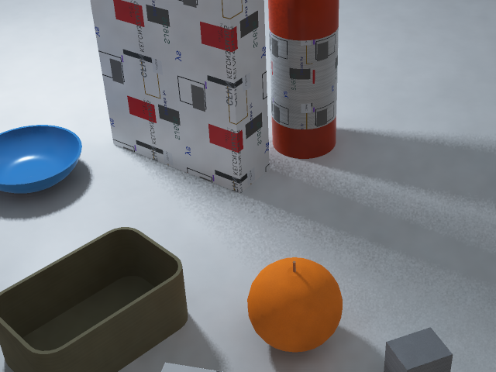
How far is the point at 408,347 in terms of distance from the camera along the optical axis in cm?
65.8

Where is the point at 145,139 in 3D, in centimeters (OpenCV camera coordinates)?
(-11.9, -5.5, 95.9)

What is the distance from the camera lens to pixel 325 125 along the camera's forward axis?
940 millimetres

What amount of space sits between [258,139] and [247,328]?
0.24 metres

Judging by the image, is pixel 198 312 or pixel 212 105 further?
pixel 212 105

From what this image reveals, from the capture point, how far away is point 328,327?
0.68 meters

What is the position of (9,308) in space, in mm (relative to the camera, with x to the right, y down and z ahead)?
(-206, 106, 713)

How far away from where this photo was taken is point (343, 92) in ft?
3.55

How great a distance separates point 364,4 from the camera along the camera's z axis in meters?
1.31

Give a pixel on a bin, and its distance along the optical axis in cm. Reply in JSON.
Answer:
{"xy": [90, 300], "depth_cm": 77.3}

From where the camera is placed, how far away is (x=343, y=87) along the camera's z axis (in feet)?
3.58

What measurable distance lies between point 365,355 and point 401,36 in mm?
634

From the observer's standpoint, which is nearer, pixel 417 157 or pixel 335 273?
pixel 335 273

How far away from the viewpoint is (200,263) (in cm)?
81.4

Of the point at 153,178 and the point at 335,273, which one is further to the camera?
the point at 153,178

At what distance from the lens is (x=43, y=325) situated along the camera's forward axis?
2.456 feet

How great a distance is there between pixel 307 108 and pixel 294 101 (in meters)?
0.02

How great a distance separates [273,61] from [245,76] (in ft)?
0.26
